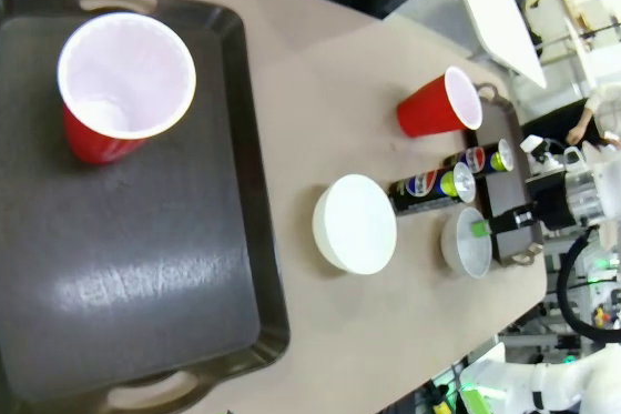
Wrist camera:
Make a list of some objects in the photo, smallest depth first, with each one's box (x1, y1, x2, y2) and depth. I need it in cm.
red plastic cup: [58, 12, 196, 164]; 28.8 cm
white bowl: [313, 174, 397, 275]; 44.3 cm
black soda can: [388, 163, 476, 215]; 48.9 cm
red plastic cup: [397, 67, 482, 138]; 50.9 cm
black soda can: [442, 139, 513, 178]; 58.3 cm
white bowl: [440, 206, 492, 279]; 62.3 cm
black serving tray: [466, 83, 543, 265]; 81.6 cm

